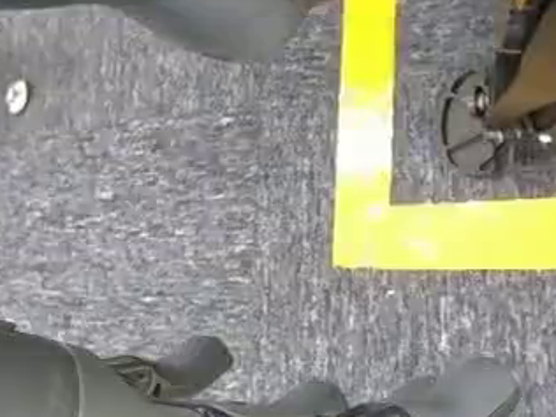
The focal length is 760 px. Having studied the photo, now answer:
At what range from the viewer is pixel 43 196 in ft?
3.360

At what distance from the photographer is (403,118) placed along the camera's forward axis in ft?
2.393

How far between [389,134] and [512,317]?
0.211 m

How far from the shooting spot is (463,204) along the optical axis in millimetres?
681

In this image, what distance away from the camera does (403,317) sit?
0.700 m

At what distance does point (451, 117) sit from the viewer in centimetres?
69.2

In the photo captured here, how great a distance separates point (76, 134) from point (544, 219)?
62.0cm

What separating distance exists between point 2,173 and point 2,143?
1.71 inches

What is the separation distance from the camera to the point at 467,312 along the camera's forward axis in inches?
26.15

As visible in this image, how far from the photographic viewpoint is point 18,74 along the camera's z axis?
108.5 cm

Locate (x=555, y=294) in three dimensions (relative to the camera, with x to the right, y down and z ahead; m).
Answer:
(0.230, 0.071, 0.621)

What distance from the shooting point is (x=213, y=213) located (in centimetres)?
85.3

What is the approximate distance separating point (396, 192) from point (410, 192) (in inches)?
0.58

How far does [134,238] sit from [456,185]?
1.345 ft

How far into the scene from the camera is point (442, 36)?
0.718 metres

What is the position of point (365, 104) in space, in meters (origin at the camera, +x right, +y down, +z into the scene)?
(0.088, -0.104, 0.757)

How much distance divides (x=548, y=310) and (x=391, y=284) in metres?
0.148

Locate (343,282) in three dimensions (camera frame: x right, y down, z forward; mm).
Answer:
(65, 72, 743)
